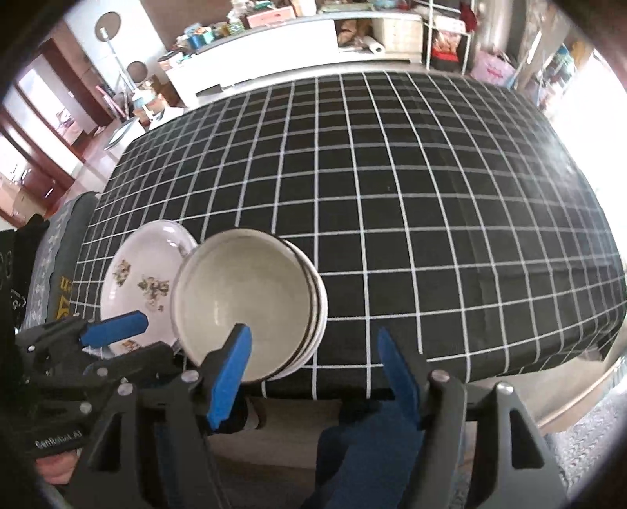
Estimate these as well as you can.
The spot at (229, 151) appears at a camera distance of 35.3 cm.
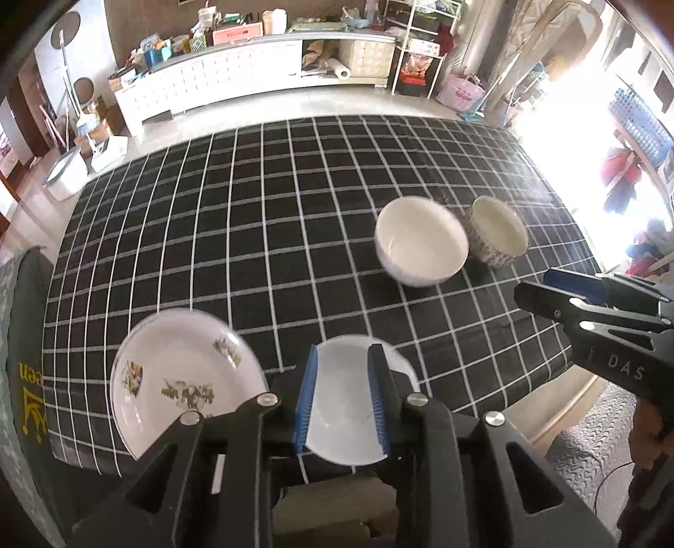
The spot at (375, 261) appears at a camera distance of 31.9 cm.
